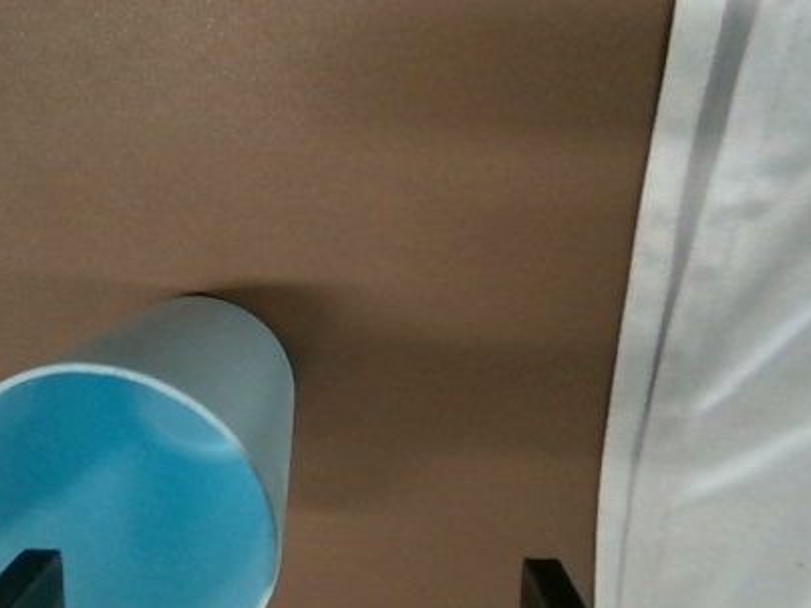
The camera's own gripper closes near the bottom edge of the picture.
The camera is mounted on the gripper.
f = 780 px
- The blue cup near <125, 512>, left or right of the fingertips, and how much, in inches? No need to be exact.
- 2 in left to line up with the blue cup near <125, 512>.
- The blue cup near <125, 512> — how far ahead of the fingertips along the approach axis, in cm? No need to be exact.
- Roughly 6 cm.
